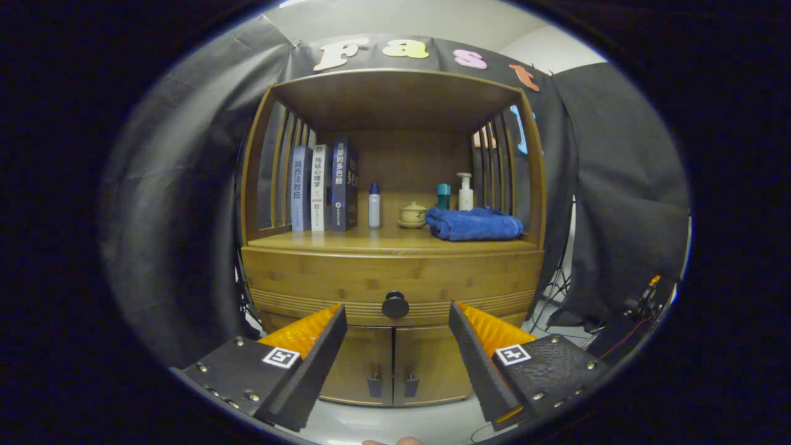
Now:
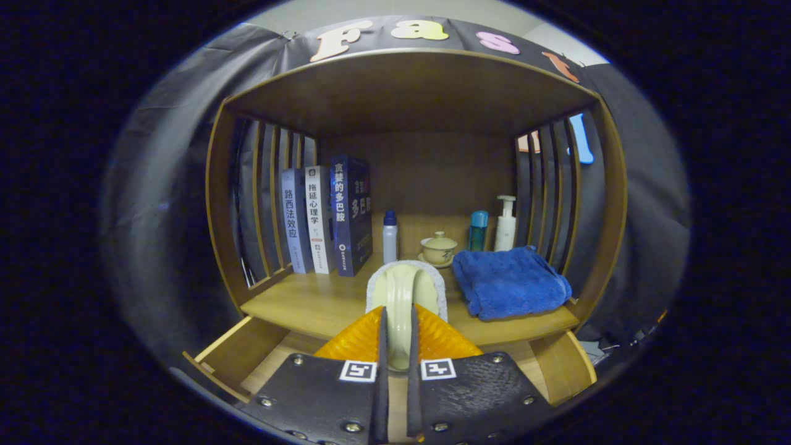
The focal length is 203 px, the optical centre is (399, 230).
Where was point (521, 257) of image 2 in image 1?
[478, 211]
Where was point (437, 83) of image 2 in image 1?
[414, 91]
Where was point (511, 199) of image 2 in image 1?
[468, 175]
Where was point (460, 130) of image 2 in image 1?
[428, 129]
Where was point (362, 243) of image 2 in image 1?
[351, 209]
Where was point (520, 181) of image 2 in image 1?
[475, 168]
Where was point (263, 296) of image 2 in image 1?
[269, 237]
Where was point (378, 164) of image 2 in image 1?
[364, 153]
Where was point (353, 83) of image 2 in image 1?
[361, 88]
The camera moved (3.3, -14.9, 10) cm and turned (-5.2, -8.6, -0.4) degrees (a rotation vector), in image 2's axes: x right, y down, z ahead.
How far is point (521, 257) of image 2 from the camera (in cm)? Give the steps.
In image 1: (478, 211)
Lens distortion: too large to triangulate
Depth ≈ 32.7 cm
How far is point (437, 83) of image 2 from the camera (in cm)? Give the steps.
In image 1: (414, 91)
Lens distortion: too large to triangulate
Depth ≈ 21.1 cm
